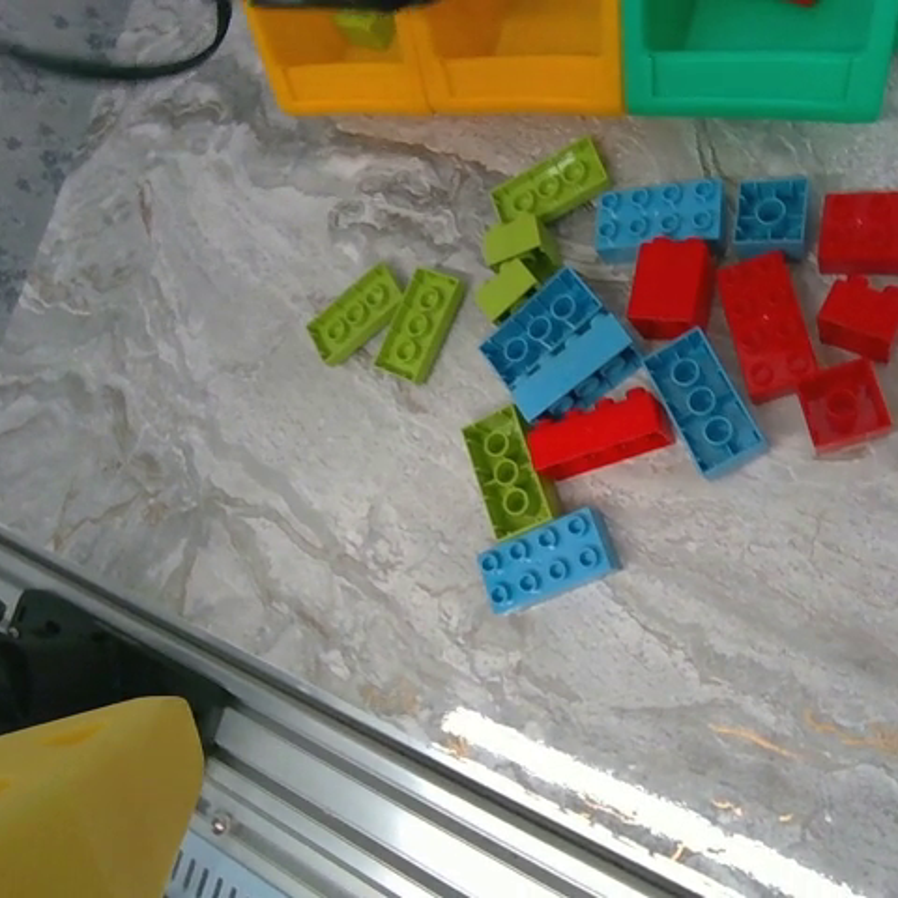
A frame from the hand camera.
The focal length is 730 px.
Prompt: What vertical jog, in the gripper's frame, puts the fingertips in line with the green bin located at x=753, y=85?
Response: 8.2 cm up

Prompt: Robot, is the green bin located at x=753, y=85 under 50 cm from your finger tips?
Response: yes

